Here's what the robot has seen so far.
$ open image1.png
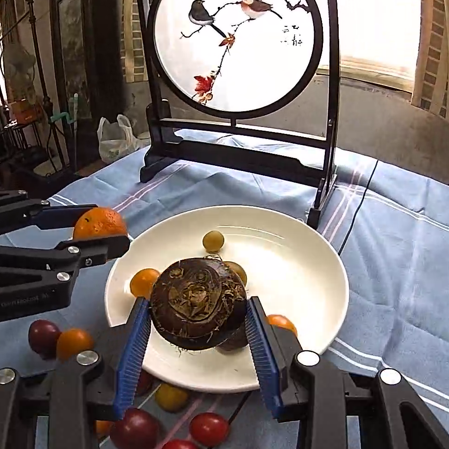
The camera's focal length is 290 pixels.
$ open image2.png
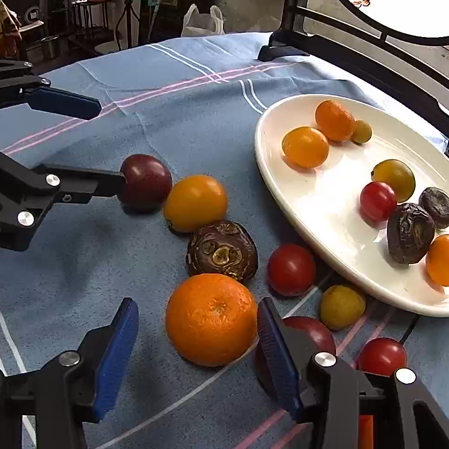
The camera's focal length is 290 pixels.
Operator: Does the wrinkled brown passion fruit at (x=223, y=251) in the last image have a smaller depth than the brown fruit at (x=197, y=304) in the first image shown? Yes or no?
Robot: No
